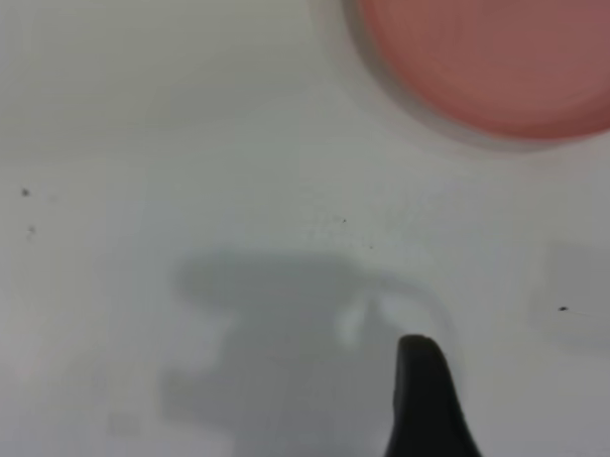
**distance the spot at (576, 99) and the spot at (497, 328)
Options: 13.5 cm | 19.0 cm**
13.5 cm

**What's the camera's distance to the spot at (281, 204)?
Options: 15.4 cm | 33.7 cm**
33.7 cm

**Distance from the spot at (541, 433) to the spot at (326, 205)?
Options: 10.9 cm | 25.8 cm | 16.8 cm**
16.8 cm

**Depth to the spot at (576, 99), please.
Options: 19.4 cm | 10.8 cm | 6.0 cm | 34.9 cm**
34.9 cm

